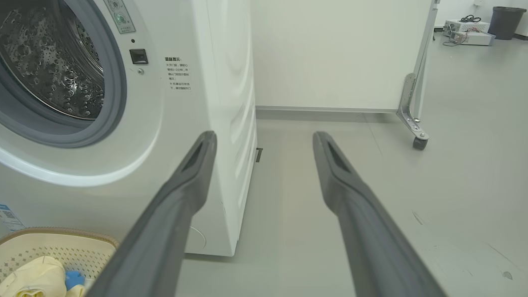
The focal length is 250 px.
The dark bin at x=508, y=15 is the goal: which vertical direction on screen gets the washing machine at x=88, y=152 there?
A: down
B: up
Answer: B
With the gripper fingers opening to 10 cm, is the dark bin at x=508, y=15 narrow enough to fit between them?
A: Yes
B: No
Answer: B
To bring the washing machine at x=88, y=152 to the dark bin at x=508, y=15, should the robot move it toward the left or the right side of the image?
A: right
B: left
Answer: A
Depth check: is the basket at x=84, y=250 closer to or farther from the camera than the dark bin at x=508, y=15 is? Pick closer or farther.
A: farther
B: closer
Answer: B
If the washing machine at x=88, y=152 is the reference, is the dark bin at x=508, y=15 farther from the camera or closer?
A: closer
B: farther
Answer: B
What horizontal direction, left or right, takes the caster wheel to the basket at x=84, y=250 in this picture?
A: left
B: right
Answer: A
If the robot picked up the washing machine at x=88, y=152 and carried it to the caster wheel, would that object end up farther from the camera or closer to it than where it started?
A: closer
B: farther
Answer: B
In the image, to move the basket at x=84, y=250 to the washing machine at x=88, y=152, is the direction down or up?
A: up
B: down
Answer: A
